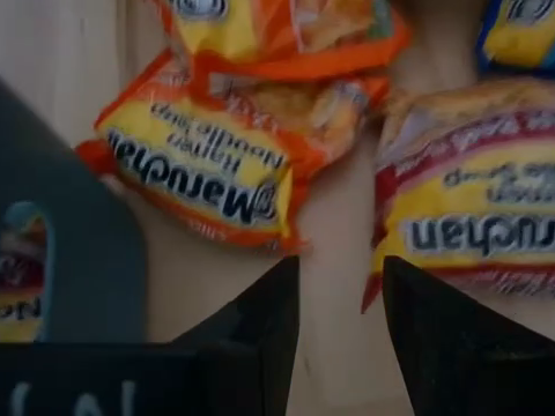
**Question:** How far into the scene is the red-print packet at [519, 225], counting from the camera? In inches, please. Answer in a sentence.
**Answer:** From the lens, the red-print packet at [519, 225] is about 5.0 in away.

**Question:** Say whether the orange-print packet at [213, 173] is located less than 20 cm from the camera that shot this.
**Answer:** Yes.

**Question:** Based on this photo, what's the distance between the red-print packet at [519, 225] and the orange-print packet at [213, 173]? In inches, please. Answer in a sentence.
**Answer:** Measured in 3D, the distance from the red-print packet at [519, 225] to the orange-print packet at [213, 173] is 4.7 in.

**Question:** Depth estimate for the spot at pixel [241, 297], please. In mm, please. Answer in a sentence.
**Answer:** The distance from the camera to the spot at pixel [241, 297] is 78 mm.

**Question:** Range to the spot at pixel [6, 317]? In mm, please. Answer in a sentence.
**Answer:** The distance from the camera to the spot at pixel [6, 317] is 132 mm.

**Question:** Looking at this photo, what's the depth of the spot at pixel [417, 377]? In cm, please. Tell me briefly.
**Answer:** The spot at pixel [417, 377] sits 7.8 cm from the camera.

